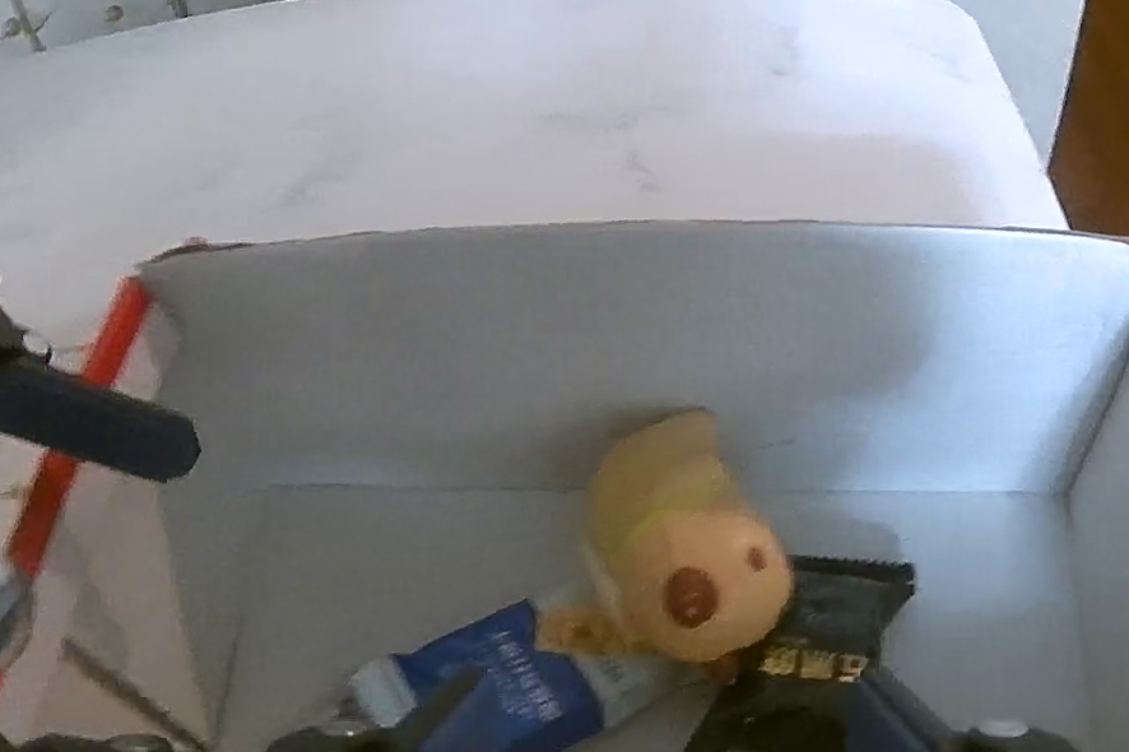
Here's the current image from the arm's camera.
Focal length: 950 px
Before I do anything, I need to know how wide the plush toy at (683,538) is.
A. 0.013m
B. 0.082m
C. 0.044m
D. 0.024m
C

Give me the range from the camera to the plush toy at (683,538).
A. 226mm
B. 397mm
A

